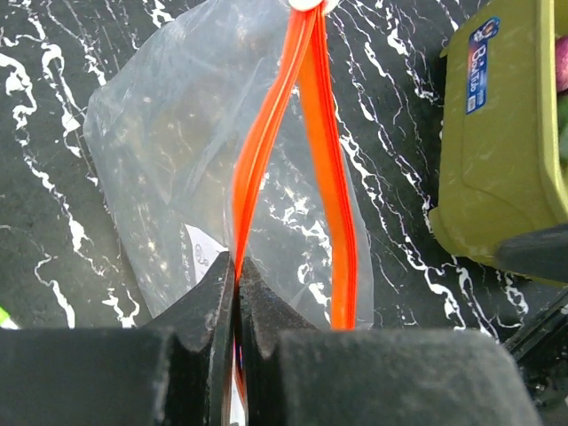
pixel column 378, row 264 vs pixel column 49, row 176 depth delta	12.8 cm
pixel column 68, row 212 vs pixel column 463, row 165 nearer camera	pixel column 68, row 212
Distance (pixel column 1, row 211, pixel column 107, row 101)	14.5 cm
